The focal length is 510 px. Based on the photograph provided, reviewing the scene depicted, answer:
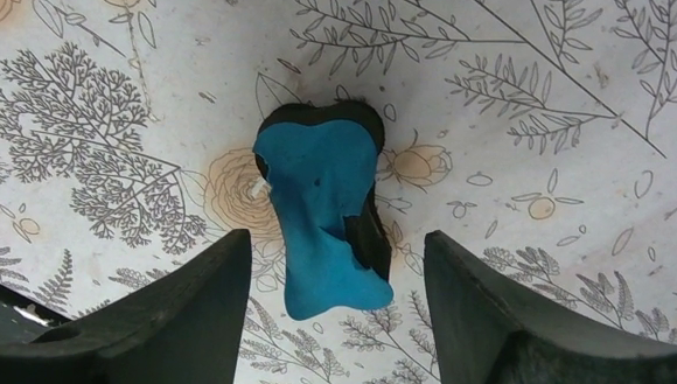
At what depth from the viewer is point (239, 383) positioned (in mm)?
237

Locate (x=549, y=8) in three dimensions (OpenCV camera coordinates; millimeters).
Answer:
(58, -51, 138)

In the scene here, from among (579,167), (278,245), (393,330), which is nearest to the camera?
(579,167)

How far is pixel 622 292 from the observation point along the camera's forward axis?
7.69 inches

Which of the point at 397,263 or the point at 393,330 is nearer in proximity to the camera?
the point at 397,263

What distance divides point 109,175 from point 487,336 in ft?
0.464

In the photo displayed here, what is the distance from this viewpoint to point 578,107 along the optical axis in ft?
0.504

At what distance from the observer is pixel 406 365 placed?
224 millimetres

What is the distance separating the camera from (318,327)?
0.700 ft

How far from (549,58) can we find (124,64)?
0.415 feet

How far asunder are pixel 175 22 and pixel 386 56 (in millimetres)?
62

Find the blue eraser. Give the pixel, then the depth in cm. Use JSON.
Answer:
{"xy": [323, 208], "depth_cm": 15.1}

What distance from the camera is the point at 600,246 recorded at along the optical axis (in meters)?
0.183

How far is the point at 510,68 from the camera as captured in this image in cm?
14.8

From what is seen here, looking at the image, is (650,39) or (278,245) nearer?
(650,39)

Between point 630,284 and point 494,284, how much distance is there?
0.126 m

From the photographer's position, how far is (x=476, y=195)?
173 mm

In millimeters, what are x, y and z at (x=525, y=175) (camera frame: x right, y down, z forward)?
(62, -5, 168)
